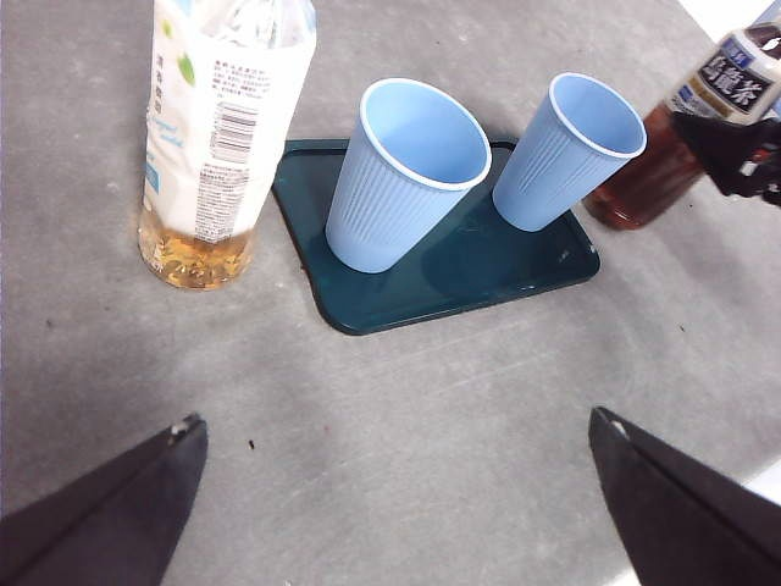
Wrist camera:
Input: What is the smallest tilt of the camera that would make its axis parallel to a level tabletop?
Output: 52°
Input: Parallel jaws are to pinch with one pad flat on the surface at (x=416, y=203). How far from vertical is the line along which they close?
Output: 84°
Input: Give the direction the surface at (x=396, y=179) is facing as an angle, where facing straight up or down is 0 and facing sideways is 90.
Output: 85°
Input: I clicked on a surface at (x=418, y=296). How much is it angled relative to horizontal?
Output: 3°
